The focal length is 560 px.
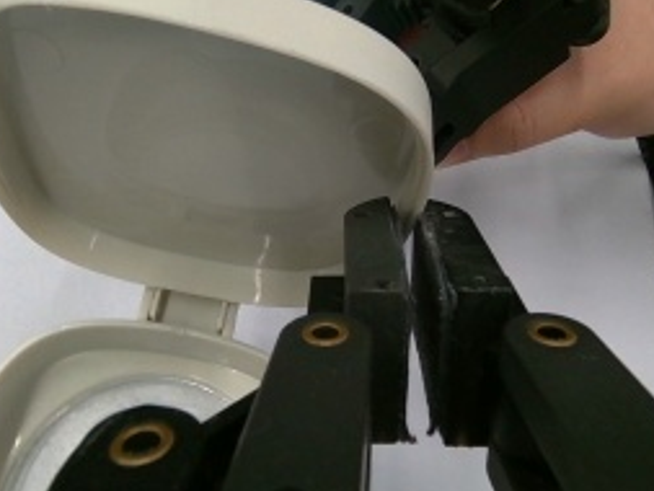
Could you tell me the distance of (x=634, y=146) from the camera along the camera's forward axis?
1.095ft

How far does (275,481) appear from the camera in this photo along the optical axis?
52 millimetres

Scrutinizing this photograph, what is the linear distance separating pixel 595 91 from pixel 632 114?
0.83 inches

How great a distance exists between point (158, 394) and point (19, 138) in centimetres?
6.6

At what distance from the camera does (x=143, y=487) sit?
53 millimetres

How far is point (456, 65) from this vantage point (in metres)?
0.129

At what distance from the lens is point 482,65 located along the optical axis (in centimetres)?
12.9

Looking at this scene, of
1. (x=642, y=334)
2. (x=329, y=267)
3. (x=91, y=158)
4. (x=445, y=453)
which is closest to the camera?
(x=91, y=158)

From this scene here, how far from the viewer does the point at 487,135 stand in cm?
16.3

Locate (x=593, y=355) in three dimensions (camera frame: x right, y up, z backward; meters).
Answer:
(0.032, -0.013, -0.067)

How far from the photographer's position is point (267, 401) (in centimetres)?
6.2

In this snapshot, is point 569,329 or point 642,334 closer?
point 569,329

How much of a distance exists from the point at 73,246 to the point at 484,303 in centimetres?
8.2

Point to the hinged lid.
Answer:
[174, 146]

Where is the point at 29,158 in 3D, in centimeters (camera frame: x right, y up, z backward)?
(-5.1, 1.5, -9.7)

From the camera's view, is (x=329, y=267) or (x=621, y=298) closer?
(x=329, y=267)

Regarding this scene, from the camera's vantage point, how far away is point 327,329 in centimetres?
7.6

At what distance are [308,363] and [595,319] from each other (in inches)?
9.81
